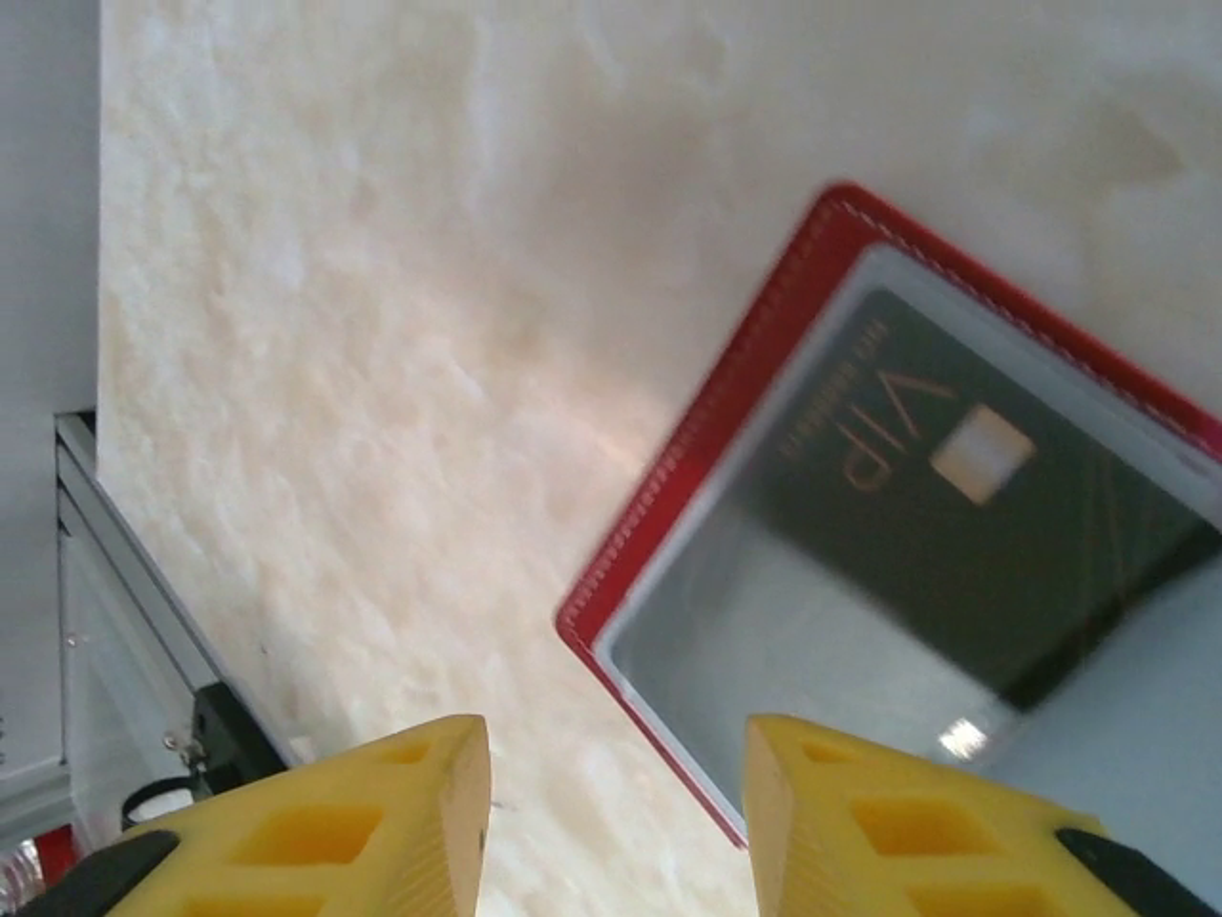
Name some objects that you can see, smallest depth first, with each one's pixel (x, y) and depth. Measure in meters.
black VIP card: [993, 530]; 0.100 m
metal frame cabinet: [136, 667]; 0.380 m

